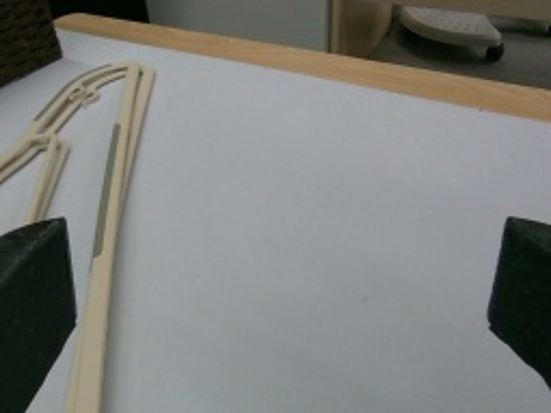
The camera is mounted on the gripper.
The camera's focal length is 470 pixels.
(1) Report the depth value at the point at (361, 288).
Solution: 25.9 cm, roughly.
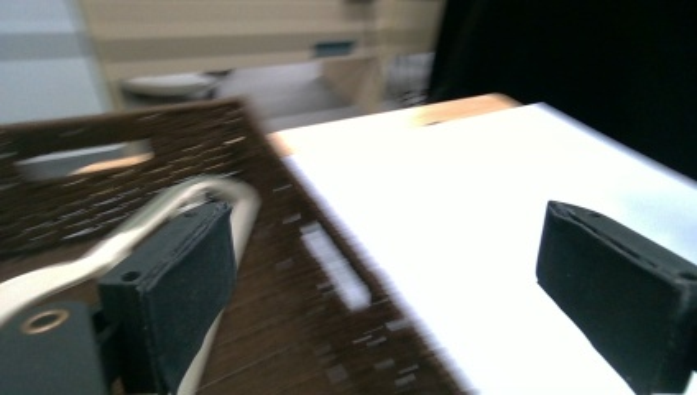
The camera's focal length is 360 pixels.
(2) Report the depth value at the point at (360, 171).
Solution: 46.8 cm, roughly.
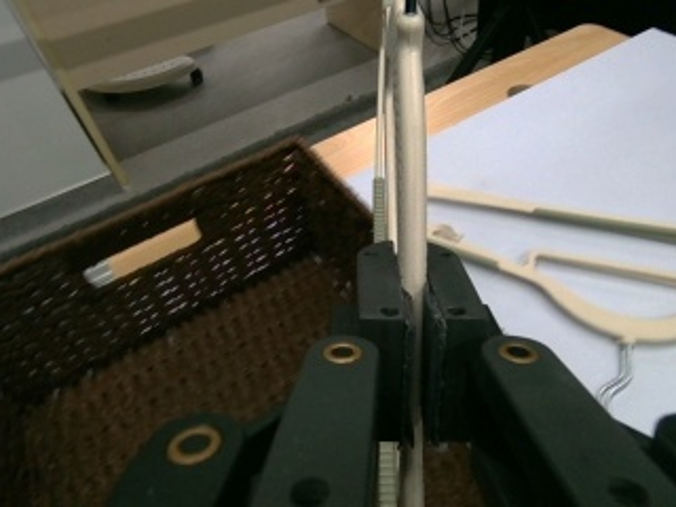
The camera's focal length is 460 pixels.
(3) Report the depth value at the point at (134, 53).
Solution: 127.8 cm, roughly.
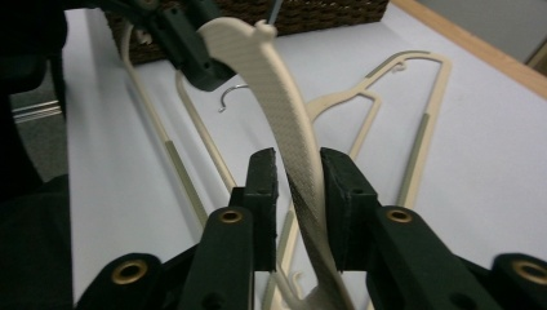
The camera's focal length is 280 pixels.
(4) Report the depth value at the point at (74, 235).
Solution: 19.8 cm, roughly.
